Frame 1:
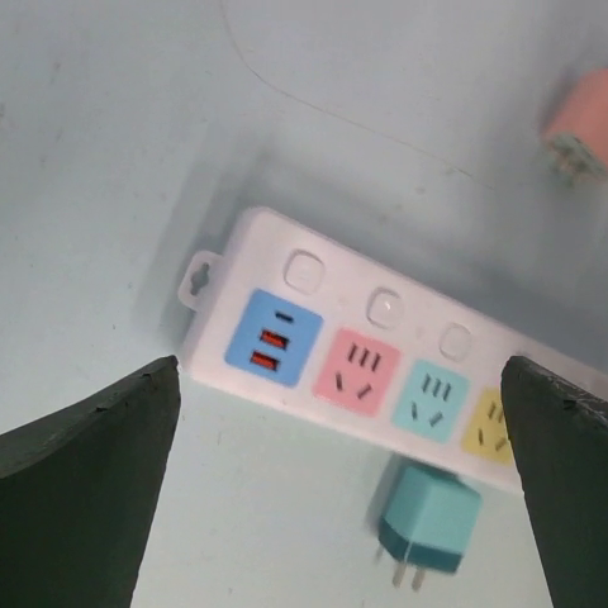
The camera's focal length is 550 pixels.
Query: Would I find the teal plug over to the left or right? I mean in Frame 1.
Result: right
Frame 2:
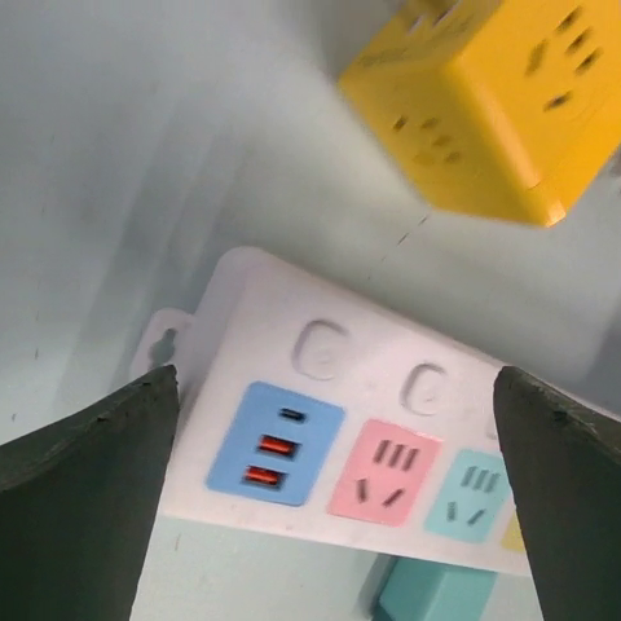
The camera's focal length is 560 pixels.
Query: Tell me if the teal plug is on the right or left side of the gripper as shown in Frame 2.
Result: right
